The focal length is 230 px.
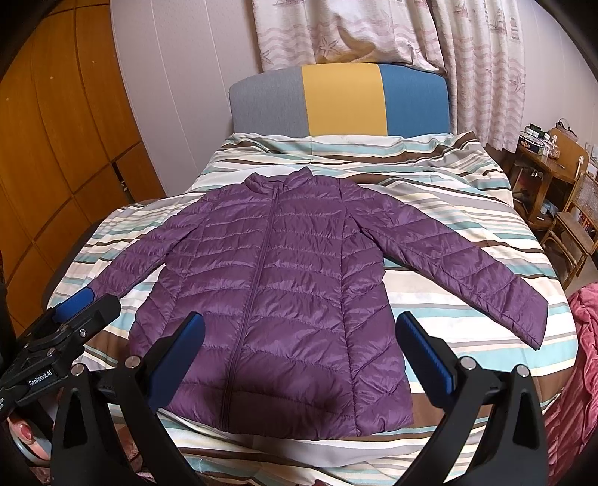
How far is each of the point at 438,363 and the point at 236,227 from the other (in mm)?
478

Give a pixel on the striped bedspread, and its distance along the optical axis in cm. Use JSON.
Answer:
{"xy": [449, 180], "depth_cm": 65.5}

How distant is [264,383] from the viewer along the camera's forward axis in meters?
0.25

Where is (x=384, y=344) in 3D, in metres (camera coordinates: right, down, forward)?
(0.119, 0.131, 0.287)

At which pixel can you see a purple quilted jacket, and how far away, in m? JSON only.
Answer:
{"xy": [284, 284], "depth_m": 0.375}

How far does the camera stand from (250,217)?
523 millimetres

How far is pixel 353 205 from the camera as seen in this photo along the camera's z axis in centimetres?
49.7

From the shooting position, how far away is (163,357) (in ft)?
0.23

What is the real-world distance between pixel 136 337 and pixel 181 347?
32.4cm

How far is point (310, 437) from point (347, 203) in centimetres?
45.2

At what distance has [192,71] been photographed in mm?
1017

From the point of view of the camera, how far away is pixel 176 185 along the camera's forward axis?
5.515 ft

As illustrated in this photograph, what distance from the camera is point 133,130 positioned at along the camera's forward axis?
4.080 feet

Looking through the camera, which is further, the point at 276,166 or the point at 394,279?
the point at 276,166

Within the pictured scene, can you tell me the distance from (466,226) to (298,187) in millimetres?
428

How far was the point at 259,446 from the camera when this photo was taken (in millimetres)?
211

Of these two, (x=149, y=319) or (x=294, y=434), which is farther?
(x=149, y=319)

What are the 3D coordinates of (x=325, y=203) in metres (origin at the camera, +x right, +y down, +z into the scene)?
(0.062, -0.108, 0.521)

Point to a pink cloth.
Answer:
(583, 355)

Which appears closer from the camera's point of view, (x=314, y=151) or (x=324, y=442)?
(x=324, y=442)
